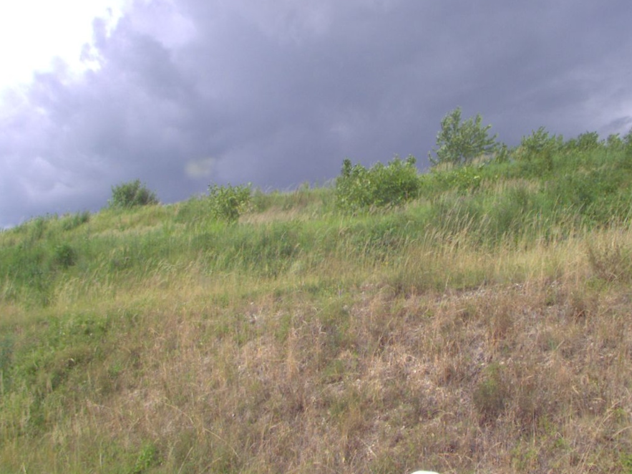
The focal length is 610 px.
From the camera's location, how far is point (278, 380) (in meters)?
7.10

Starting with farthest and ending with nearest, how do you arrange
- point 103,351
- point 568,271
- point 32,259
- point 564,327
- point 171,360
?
point 32,259
point 103,351
point 171,360
point 568,271
point 564,327

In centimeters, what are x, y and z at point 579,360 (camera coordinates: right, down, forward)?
(250, 112, 561)

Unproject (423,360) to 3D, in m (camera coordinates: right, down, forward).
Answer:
(1.18, 1.30, 6.55)

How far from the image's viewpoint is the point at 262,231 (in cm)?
1988

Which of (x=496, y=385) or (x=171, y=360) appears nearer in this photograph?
(x=496, y=385)

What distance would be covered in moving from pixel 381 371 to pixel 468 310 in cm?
122

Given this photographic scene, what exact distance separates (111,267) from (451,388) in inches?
647

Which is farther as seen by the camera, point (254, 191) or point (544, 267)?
point (254, 191)

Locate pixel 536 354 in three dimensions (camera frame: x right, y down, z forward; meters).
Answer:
(2.16, 1.10, 5.81)

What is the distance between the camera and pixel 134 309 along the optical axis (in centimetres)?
1022

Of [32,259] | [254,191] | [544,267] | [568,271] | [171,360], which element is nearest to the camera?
[568,271]

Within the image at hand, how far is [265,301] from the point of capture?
9.24 metres

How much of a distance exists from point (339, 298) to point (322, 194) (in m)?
18.9

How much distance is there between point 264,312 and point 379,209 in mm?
12083

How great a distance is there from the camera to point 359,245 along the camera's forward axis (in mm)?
16461

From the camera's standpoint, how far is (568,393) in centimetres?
527

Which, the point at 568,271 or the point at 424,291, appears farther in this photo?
the point at 424,291

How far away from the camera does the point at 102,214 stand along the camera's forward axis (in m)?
35.1

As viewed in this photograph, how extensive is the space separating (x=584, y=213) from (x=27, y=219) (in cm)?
3489

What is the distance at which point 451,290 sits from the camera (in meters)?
7.64

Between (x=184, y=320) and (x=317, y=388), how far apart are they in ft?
11.0

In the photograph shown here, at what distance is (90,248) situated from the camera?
73.7ft
